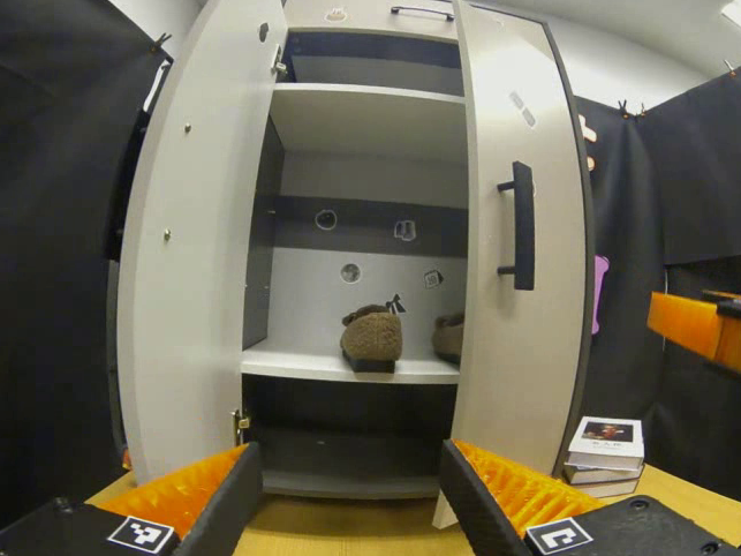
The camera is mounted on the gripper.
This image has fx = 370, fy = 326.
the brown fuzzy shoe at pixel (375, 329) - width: 7.7 centimeters.
